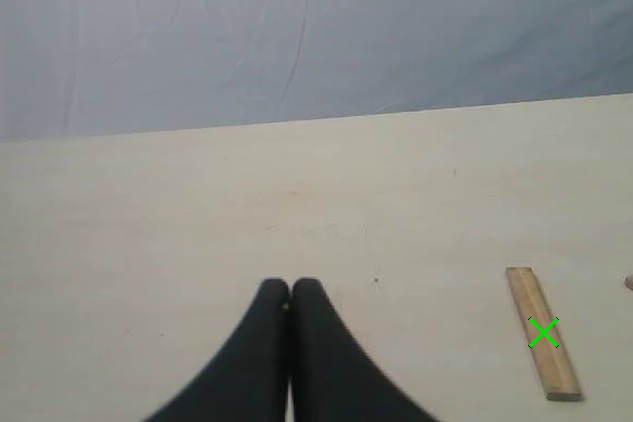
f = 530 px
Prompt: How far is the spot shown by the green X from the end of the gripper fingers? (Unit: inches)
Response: 11.7 in

